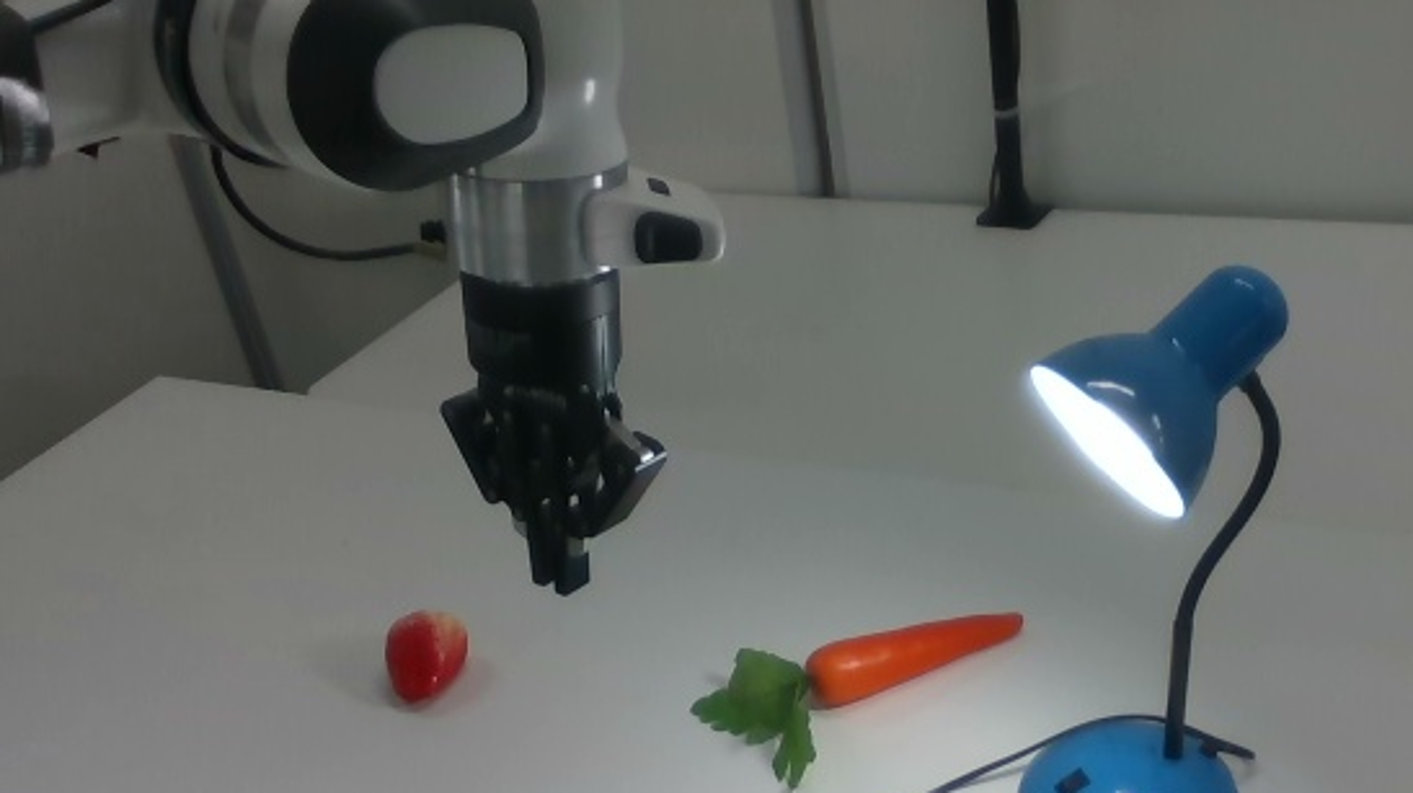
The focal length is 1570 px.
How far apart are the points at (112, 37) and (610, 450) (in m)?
0.279
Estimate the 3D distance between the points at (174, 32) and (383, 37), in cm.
10.9
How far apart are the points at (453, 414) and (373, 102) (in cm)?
23.6
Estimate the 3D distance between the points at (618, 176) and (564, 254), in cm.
4.5
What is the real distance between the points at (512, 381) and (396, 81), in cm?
17.4
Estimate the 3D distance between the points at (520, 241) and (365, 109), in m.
0.114
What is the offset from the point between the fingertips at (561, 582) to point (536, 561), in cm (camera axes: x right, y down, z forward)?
-1.2, -1.1, -1.2
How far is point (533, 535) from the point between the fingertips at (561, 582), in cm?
3.4
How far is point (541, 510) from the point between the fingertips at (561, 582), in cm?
4.3
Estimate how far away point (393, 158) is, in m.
0.619
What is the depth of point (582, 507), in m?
0.807
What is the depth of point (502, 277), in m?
0.728
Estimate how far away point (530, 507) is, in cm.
81.1
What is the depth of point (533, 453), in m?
0.793
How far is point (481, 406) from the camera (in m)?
0.810
